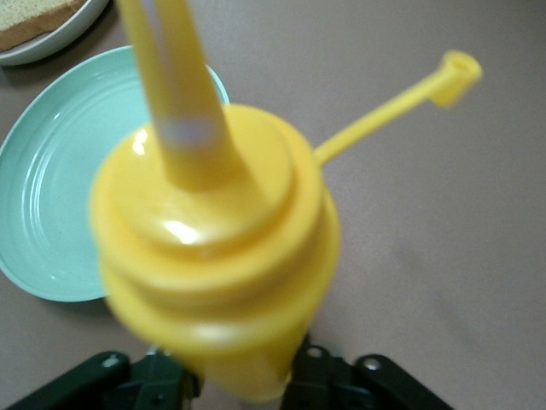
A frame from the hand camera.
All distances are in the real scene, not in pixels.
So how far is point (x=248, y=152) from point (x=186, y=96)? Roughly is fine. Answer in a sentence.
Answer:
They're about 2 cm apart.
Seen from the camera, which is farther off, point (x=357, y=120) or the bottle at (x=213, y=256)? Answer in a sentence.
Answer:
Point (x=357, y=120) is farther.
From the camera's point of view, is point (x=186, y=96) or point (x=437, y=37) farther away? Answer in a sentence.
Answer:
The farther one is point (x=437, y=37).
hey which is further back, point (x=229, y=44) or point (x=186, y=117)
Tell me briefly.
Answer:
point (x=229, y=44)
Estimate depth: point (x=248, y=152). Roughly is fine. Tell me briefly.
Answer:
Roughly 8 cm from the viewpoint.
